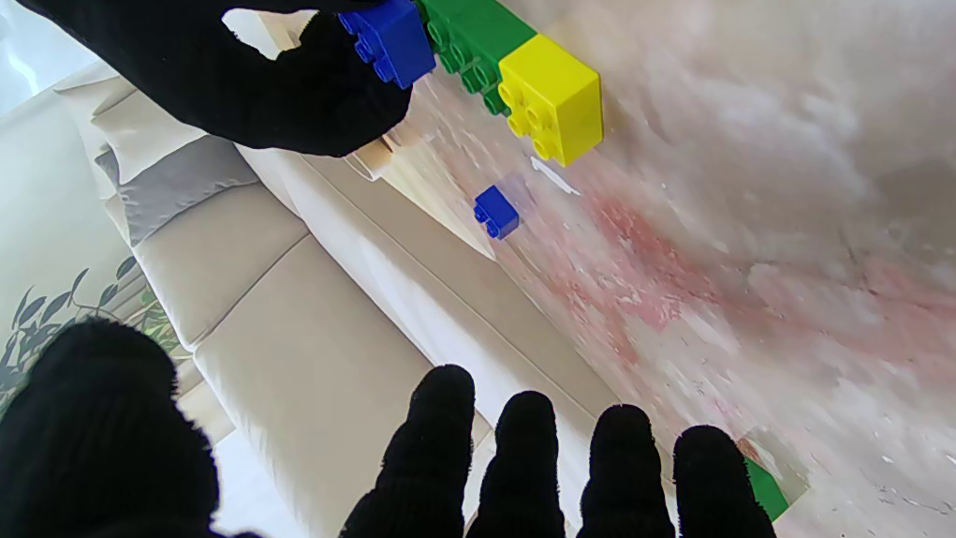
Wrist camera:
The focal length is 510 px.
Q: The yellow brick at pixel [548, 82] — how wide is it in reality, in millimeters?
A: Approximately 37 millimeters.
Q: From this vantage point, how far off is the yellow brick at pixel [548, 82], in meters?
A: Approximately 0.169 meters.
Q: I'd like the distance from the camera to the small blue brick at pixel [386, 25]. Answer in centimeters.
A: Approximately 20.5 centimeters.
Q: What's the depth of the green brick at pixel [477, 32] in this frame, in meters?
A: Approximately 0.187 meters.
